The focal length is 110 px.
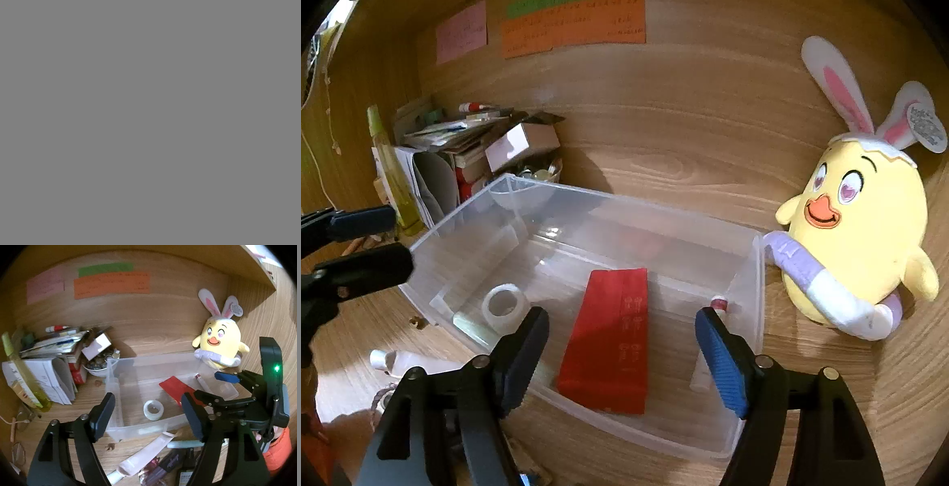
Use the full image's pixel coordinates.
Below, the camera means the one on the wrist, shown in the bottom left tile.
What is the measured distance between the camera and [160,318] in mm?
335

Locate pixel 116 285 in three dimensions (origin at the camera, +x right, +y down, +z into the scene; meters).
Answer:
(-0.085, -0.210, 0.238)

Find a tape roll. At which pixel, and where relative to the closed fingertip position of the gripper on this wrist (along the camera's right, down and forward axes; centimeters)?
[153,410], offset (1.1, 5.9, 9.2)

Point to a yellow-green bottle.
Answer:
(22, 375)

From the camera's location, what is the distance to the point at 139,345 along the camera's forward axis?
0.372m

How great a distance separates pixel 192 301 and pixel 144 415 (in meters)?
0.369

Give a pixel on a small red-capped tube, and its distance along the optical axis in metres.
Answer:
(201, 381), 0.295 metres

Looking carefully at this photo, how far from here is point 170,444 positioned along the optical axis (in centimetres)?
16.2

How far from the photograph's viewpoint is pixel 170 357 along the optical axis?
0.280 metres

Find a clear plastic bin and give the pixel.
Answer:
[141, 430]

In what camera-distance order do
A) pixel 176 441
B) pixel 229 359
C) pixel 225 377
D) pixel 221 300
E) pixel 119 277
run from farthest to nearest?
1. pixel 221 300
2. pixel 229 359
3. pixel 119 277
4. pixel 225 377
5. pixel 176 441

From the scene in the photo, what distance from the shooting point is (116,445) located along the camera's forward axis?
16.9 cm

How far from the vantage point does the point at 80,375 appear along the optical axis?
24.8cm

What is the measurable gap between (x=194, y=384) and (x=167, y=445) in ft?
0.639

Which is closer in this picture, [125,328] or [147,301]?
[147,301]

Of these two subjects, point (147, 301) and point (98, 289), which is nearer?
point (98, 289)

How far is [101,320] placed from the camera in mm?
286

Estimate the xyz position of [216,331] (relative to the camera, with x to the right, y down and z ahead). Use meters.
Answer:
(0.212, -0.103, 0.297)

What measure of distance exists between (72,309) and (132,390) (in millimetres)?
278

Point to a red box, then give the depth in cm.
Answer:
[172,388], 28.2 cm

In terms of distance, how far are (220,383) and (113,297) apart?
35.3cm

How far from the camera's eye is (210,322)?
12.61 inches
